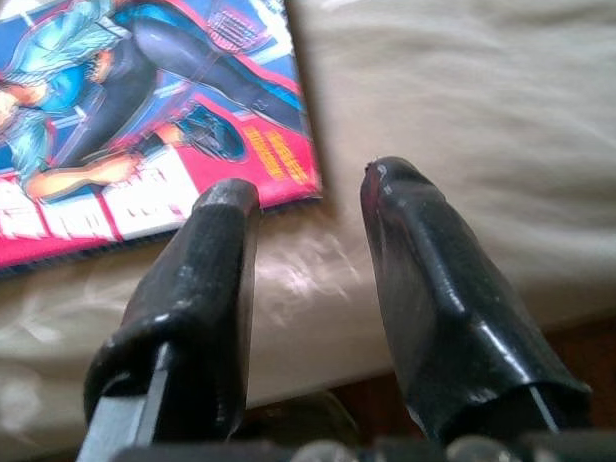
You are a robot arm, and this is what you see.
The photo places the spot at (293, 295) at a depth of 17.9 cm.
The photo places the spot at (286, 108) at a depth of 19.2 cm.
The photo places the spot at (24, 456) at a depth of 22.3 cm.
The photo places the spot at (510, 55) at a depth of 17.8 cm.
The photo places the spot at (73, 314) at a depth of 19.3 cm.
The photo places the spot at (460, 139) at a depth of 17.4 cm.
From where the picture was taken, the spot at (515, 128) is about 17.1 cm away.
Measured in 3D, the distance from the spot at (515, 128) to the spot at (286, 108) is 10.2 cm.
